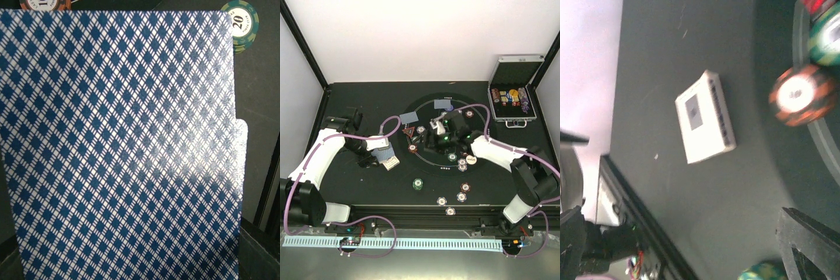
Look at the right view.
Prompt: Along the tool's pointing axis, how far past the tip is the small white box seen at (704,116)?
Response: Close to 17.6 cm.

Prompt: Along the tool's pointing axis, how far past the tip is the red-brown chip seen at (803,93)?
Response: Close to 9.5 cm.

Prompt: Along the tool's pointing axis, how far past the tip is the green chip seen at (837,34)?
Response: Close to 9.9 cm.

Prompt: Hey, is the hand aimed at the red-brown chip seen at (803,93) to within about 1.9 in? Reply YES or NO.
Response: NO

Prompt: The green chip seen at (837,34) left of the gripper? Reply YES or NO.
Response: NO

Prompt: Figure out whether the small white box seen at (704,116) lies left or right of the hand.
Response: My answer: right.

